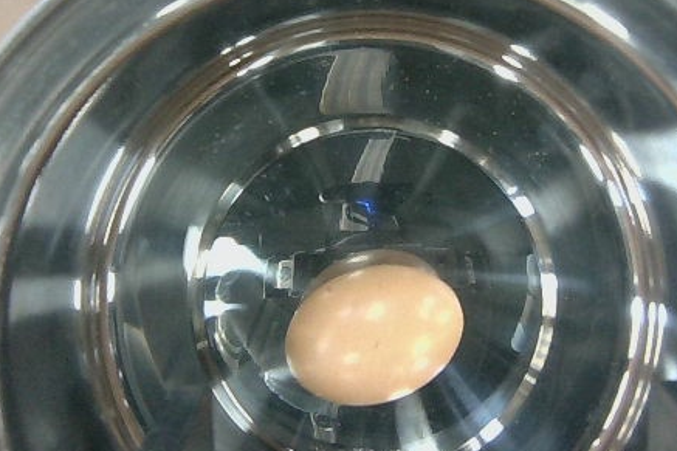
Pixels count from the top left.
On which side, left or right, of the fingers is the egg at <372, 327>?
left
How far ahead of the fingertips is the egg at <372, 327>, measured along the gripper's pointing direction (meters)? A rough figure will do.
0.07 meters
